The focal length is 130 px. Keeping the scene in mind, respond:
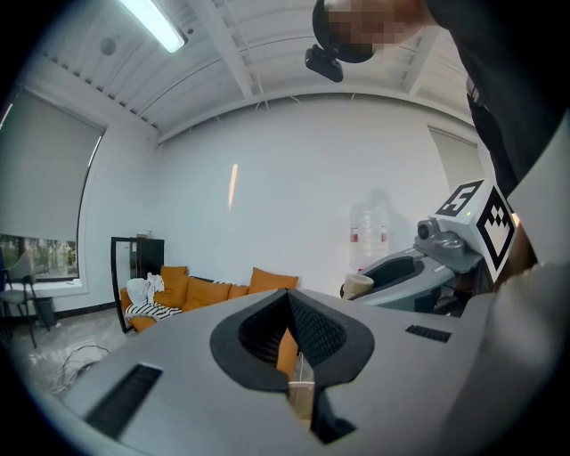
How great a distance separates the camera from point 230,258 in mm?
1276

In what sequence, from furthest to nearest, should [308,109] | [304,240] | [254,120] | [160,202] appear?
[160,202] → [254,120] → [308,109] → [304,240]

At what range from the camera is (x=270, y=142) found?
4.391ft

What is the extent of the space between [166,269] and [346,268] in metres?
2.02

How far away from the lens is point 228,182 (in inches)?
54.59

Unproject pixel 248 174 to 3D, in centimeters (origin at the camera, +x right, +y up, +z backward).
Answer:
(-38.2, 53.4, -134.5)

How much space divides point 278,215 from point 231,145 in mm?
1096

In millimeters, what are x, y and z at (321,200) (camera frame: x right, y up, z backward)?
(331, 209, -1158)

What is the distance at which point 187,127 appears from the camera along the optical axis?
1584 mm

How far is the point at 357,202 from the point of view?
108.4 cm

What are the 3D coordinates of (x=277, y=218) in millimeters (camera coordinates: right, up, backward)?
(-61, 51, -1223)

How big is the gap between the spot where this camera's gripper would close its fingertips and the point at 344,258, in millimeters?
1097

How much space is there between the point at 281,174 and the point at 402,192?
3.854 feet

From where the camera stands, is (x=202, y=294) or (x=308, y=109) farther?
(x=308, y=109)

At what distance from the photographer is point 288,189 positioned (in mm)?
1234

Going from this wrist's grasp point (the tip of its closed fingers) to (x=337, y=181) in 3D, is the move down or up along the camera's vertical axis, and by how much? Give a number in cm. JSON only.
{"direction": "up", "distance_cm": 44.8}

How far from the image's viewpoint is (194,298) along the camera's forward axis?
41.58 inches

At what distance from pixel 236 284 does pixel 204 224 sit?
0.76 meters

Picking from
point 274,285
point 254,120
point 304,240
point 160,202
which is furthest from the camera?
point 160,202

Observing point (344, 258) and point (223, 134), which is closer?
point (344, 258)

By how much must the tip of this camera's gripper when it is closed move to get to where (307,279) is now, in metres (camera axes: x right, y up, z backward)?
(0.199, -0.427, -0.995)

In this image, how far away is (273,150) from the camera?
4.316 feet

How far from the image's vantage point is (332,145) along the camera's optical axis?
1.19 meters

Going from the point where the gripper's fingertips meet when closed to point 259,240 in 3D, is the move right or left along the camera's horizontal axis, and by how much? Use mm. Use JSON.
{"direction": "left", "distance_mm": 237}

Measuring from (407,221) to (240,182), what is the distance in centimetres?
169.4

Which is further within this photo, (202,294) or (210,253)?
(210,253)

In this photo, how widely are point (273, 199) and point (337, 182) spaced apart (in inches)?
24.01
